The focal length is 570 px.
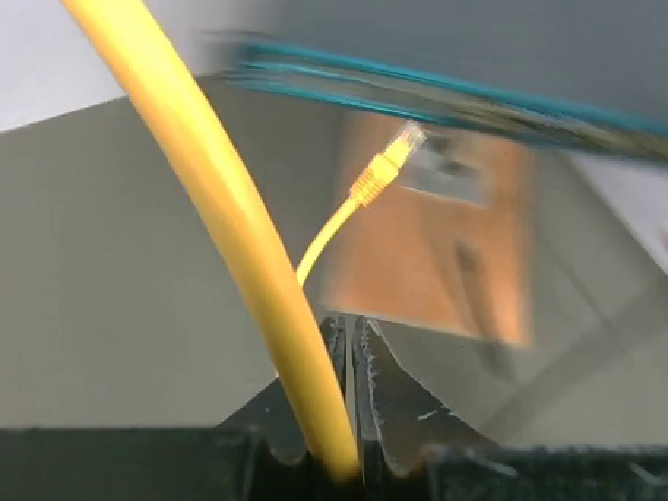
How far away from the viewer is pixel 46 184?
635mm

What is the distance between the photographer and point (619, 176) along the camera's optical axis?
0.759m

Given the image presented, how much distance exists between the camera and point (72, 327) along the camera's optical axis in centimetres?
56.7

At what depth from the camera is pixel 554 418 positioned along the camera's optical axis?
2.017 feet

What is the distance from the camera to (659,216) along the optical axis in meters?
0.728

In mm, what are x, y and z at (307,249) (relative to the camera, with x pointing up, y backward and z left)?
(1, -652, 30)

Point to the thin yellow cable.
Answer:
(206, 155)

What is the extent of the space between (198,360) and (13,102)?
356 millimetres

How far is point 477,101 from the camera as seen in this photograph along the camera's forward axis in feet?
1.259

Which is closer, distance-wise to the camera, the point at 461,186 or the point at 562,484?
the point at 562,484

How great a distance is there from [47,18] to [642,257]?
2.470ft

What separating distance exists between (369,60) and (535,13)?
0.150m

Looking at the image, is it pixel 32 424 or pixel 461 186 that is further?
pixel 461 186

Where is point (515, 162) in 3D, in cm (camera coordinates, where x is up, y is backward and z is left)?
(11.8, -76.6, -24.5)

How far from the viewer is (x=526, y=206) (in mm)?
741

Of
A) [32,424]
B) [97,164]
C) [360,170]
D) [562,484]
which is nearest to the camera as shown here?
[562,484]

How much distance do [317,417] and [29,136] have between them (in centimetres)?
69.7

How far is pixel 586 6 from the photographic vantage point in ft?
1.445
